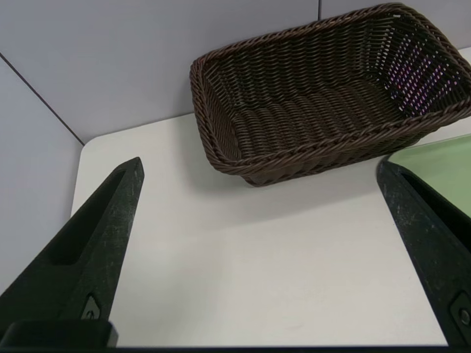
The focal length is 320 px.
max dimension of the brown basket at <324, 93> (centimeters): 30
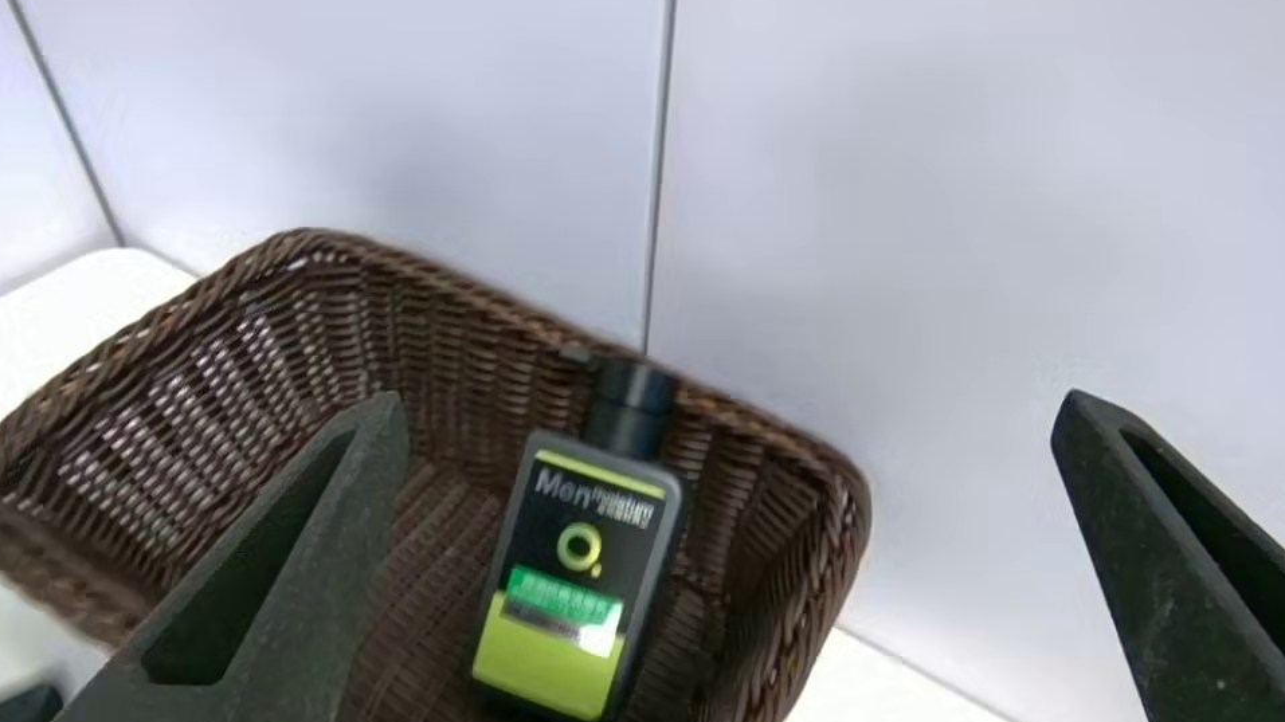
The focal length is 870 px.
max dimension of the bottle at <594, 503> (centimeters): 14
